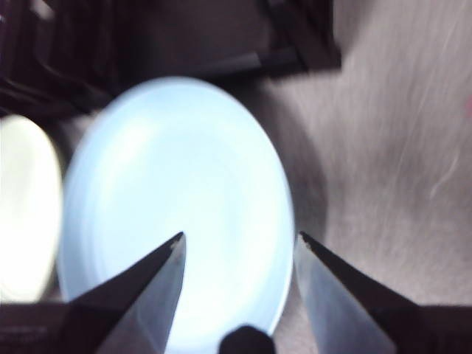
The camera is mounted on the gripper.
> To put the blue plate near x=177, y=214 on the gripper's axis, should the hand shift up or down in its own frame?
down
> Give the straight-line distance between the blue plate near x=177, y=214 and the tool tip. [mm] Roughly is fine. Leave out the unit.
123
